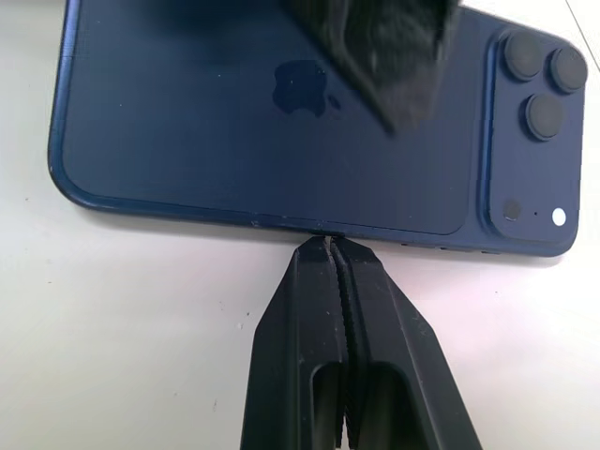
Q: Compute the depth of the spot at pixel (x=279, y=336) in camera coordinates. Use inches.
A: 2.4 in.
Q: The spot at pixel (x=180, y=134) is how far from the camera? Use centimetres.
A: 8.7 cm.
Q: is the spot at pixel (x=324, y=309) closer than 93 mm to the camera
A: Yes.
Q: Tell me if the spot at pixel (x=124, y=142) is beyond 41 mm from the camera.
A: Yes.
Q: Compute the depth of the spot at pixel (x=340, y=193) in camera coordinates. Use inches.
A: 3.7 in.
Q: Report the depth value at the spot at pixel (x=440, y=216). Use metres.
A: 0.103 m.
